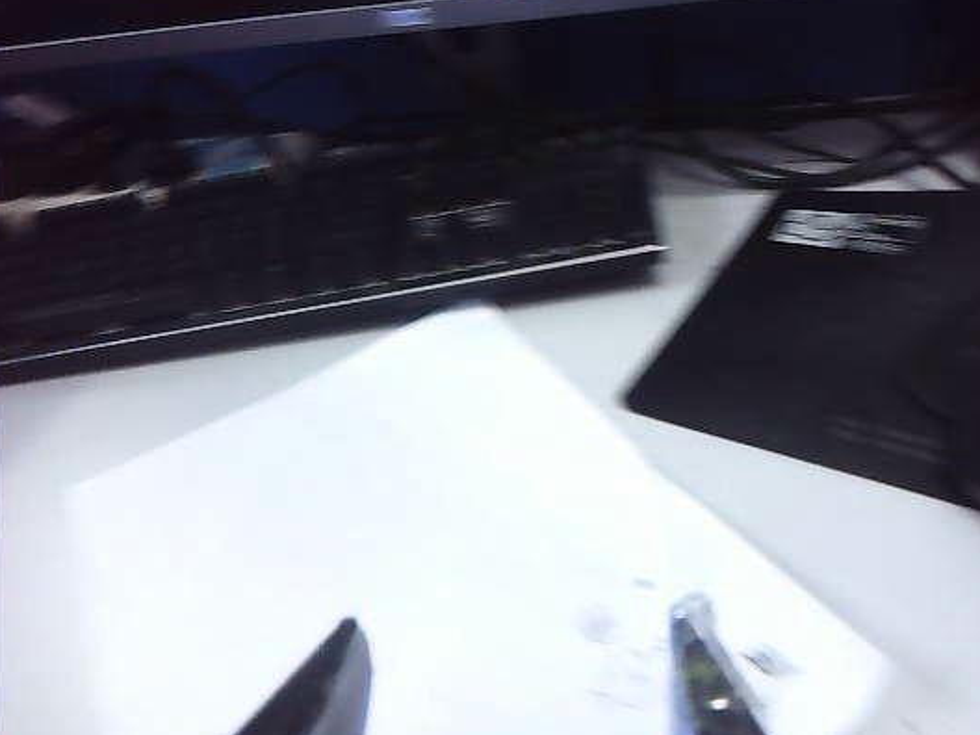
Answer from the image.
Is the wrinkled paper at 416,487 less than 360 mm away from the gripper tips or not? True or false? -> True
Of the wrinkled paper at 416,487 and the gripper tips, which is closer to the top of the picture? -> The wrinkled paper at 416,487
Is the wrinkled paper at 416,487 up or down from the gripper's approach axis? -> Down
